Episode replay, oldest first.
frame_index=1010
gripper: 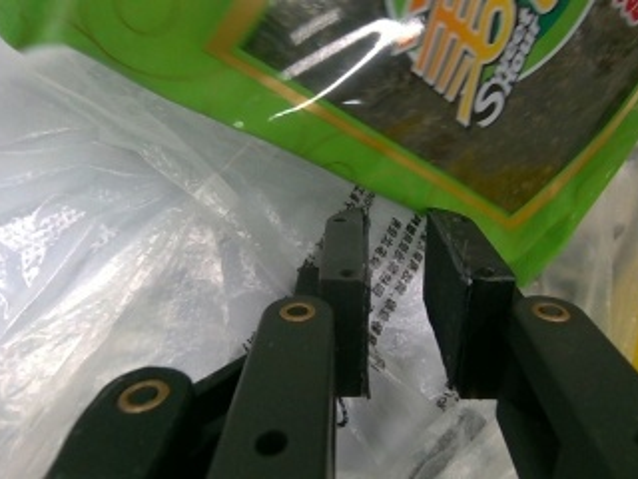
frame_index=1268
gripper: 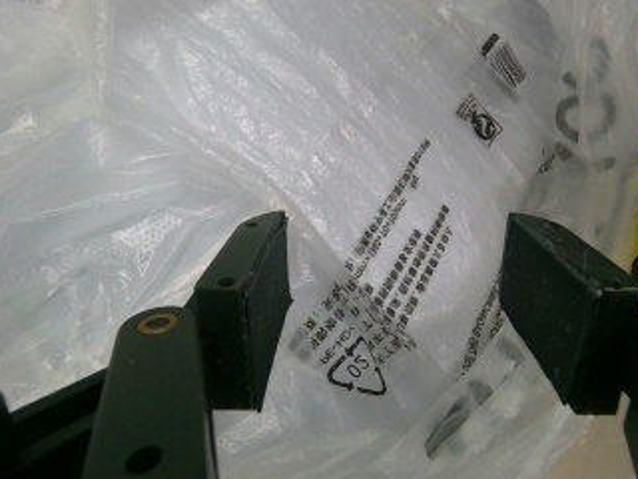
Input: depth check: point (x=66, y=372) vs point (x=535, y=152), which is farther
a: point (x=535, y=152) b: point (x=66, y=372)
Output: a
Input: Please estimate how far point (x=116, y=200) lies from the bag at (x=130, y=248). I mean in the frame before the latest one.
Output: 0.4 inches
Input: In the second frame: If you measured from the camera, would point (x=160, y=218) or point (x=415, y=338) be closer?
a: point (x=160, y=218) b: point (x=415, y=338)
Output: a
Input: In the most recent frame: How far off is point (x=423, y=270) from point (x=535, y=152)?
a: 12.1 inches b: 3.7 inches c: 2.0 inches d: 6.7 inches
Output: b
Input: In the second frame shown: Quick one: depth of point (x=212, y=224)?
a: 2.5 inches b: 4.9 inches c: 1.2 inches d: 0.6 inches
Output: b
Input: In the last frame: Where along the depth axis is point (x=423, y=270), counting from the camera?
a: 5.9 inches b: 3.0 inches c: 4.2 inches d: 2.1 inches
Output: a
